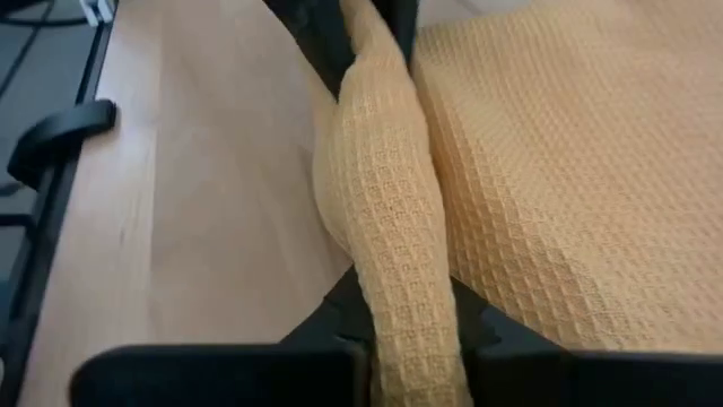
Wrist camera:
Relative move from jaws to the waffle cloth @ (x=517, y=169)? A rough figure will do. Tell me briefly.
Estimate: 41 millimetres right, 25 millimetres up and 21 millimetres forward.
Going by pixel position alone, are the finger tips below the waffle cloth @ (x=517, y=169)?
Yes.
